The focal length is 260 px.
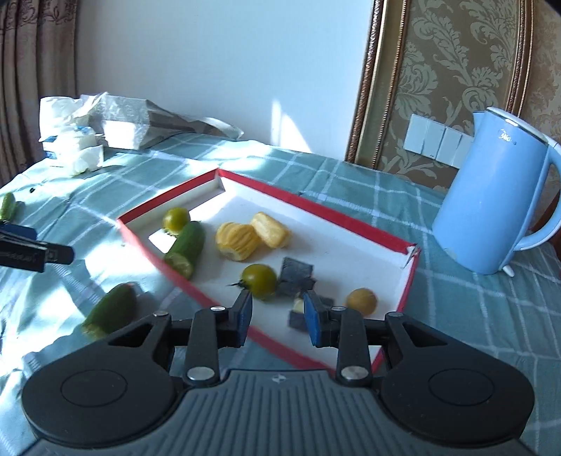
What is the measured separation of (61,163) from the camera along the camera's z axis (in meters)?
0.451

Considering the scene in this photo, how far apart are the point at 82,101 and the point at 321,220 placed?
0.652 metres

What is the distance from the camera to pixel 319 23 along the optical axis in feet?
1.624

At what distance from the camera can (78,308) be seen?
21.1cm

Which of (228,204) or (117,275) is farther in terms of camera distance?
(228,204)

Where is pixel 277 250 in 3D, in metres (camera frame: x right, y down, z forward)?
(-0.001, 0.020, 0.309)

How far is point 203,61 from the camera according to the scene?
65.8cm

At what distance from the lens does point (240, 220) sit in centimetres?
35.2

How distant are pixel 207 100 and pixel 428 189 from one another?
683 mm

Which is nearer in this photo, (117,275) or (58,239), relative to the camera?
(117,275)

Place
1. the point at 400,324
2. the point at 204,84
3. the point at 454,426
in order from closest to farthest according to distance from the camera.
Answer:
the point at 454,426 → the point at 400,324 → the point at 204,84

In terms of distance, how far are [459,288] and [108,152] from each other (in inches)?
29.00

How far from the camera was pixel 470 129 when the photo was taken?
46.3 centimetres

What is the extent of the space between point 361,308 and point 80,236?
363 millimetres

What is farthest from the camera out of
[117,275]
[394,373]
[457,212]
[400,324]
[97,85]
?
[97,85]

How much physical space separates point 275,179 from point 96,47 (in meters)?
1.076

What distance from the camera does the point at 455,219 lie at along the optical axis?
330 millimetres

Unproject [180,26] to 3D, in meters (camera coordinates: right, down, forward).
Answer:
(-0.310, -0.662, 0.599)

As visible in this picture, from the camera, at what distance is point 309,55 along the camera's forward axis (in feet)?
1.835

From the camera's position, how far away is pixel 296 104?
0.661m

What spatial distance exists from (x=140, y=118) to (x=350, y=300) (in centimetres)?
55.2

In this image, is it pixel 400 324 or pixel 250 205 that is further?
pixel 250 205

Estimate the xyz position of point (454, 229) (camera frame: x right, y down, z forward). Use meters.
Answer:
(0.266, -0.006, 0.333)
